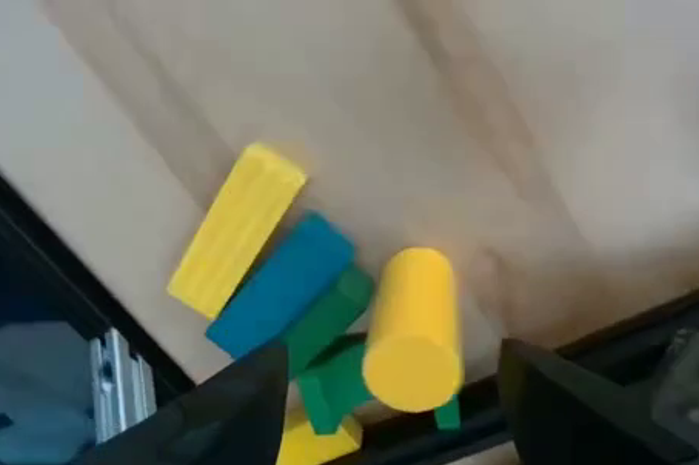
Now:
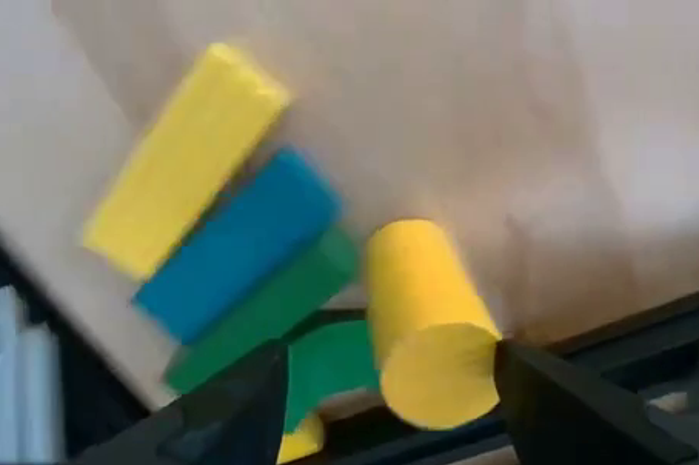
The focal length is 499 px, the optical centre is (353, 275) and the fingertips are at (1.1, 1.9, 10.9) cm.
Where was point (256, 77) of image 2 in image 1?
[280, 167]
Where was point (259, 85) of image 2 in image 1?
[283, 173]
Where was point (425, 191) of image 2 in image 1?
[421, 232]
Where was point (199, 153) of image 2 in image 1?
[244, 225]
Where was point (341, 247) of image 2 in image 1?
[355, 284]
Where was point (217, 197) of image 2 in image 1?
[261, 254]
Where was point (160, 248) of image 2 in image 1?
[222, 294]
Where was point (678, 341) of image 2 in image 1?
[648, 344]
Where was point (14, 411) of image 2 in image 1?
[125, 421]
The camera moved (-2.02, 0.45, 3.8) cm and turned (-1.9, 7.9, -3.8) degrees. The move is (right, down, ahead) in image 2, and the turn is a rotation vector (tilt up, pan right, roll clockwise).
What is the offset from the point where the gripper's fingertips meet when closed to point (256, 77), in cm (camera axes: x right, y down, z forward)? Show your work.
Same point in image 1: (280, 167)
Lens distortion: small
With the camera's turn undone = (280, 167) rotated by (1.9, -7.9, 3.8) degrees = (215, 139)
Parallax in y = 139 - 77 = 62 px
Pixels from centre = 139 - 275 = -136 px
Depth = (focal length * move down - pixels from centre * move ahead) / parallax = (499 * 0.45 - (-136) * 3.8) / 62 = (224.55 - (-516.8)) / 62 = 741.35 / 62 = 12.0 cm
Right of the camera = (x - centre x) * depth / focal length = (256 - 353) * 12.0 / 499 = -2.3 cm
Down from the camera = (y - centre y) * depth / focal length = (77 - 275) * 12.0 / 499 = -4.8 cm
From the fingertips = (right, down, depth) - fingertips = (-2.3, -4.8, 12.0) - (1.1, 1.9, 10.9) = (-3.4, -6.7, 1.1) cm
Between the fingers? no
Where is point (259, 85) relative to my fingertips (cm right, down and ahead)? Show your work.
Same point in image 1: (283, 173)
Lens distortion: small
With the camera's turn undone = (283, 173) rotated by (1.9, -7.9, 3.8) degrees = (218, 145)
Parallax in y = 145 - 85 = 60 px
Pixels from centre = 145 - 275 = -130 px
Depth = (focal length * move down - pixels from centre * move ahead) / parallax = (499 * 0.45 - (-130) * 3.8) / 60 = (224.55 - (-494)) / 60 = 718.55 / 60 = 12.0 cm
Right of the camera = (x - centre x) * depth / focal length = (259 - 353) * 12.0 / 499 = -2.3 cm
Down from the camera = (y - centre y) * depth / focal length = (85 - 275) * 12.0 / 499 = -4.6 cm
From the fingertips = (right, down, depth) - fingertips = (-2.3, -4.6, 12.0) - (1.1, 1.9, 10.9) = (-3.4, -6.5, 1.1) cm
Between the fingers? no
